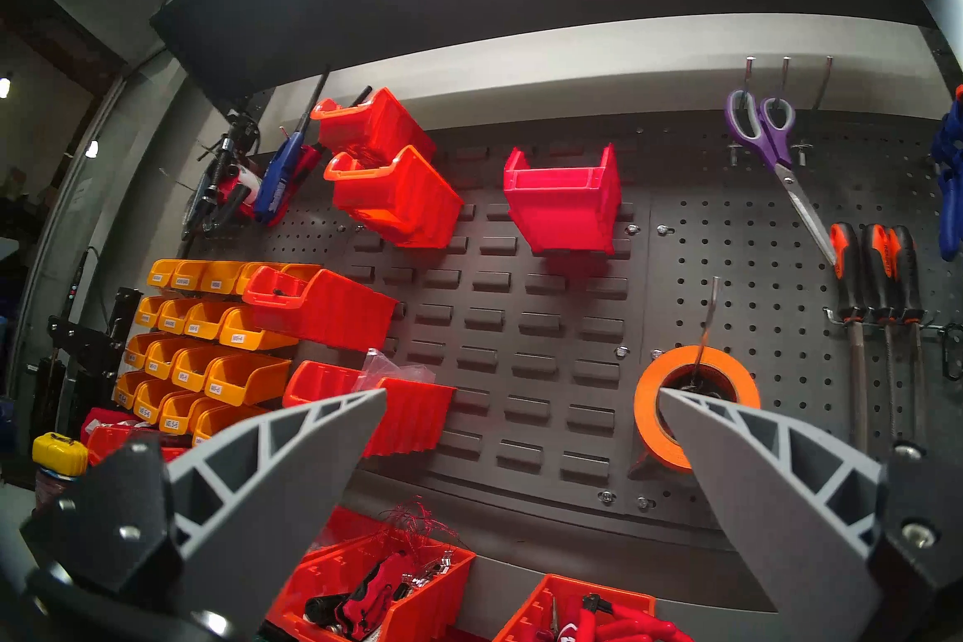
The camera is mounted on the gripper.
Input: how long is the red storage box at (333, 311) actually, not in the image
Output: My estimate is 17.6 centimeters.
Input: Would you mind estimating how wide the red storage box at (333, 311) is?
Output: 7.9 centimeters, roughly.
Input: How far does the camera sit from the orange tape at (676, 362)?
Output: Its depth is about 38.7 centimeters.
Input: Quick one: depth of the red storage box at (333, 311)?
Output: Somewhere near 44.2 centimeters.
